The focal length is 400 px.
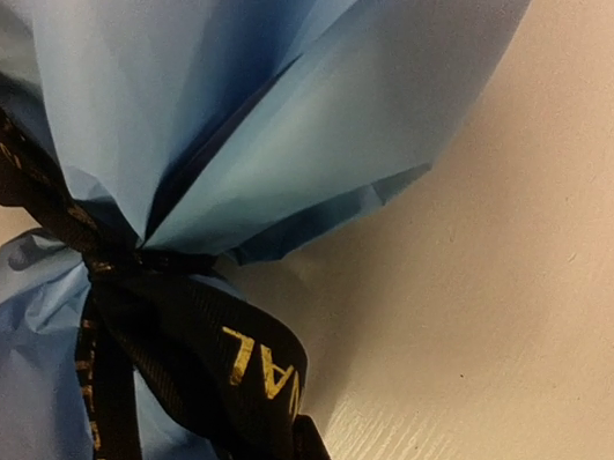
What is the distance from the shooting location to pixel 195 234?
0.337ft

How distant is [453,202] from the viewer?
133 mm

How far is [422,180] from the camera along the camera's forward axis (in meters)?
0.135

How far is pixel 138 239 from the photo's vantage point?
3.77 inches

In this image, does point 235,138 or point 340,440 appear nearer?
point 235,138

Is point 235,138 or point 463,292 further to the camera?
point 463,292

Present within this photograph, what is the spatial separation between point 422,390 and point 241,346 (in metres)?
0.092

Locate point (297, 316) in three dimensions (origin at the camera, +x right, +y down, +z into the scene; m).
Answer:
(-0.003, 0.031, 0.143)

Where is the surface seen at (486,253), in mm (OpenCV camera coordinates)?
(64, 8, 132)

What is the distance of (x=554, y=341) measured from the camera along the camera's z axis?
0.418 ft

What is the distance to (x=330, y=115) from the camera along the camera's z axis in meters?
0.076

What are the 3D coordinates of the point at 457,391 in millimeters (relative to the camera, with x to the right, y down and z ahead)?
(57, 60, 134)

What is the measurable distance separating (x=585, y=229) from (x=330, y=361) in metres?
0.109

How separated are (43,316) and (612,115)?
0.231 metres

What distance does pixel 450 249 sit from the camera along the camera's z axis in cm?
13.4

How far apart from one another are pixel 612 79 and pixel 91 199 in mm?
186

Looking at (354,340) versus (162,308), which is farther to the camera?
(354,340)

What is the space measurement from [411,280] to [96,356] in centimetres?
10.3

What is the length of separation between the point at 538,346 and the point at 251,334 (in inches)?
4.48

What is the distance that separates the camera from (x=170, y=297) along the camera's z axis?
0.079 m

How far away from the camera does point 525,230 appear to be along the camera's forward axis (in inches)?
5.09
